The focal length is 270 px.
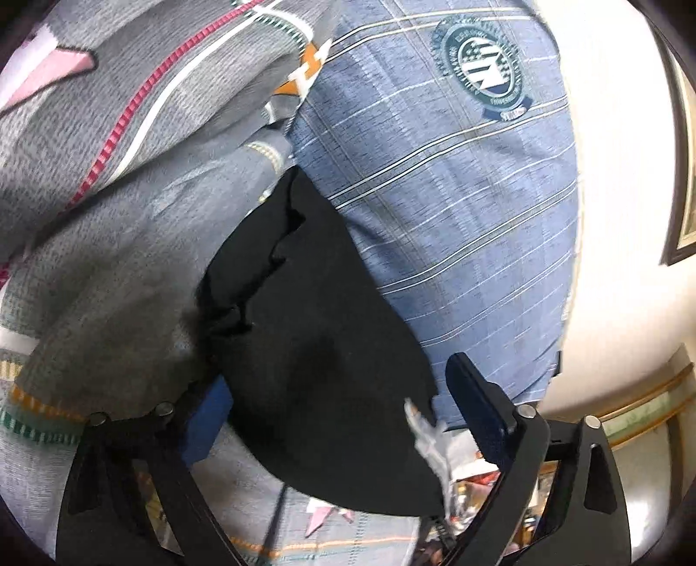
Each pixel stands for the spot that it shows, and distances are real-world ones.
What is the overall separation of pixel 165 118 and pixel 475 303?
46.1cm

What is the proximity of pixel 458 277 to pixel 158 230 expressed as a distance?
0.380m

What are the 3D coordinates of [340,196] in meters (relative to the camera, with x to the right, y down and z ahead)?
(-0.005, -0.104, 0.301)

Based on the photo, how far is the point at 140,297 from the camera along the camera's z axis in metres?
0.083

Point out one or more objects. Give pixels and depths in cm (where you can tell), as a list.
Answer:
- blue plaid pillow (457,218): 32.0 cm
- black pants (313,348)
- pale wall (622,218)
- grey patterned bedsheet (109,270)

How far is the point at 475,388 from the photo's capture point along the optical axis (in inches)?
3.49

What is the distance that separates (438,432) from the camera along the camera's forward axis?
1.973 feet

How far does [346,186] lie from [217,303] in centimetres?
21.9

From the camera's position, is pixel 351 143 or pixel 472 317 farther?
pixel 472 317

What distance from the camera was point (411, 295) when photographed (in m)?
0.394

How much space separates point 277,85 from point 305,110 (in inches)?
4.49

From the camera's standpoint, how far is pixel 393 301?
0.406 meters

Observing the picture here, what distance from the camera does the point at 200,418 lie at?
0.238 ft

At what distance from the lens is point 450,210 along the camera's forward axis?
0.313m

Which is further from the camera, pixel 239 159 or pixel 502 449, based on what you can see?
pixel 239 159

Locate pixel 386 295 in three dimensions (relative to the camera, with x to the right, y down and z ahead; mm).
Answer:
(62, 15, 399)

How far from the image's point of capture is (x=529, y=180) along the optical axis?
0.992ft

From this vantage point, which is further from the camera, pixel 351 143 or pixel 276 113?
pixel 351 143
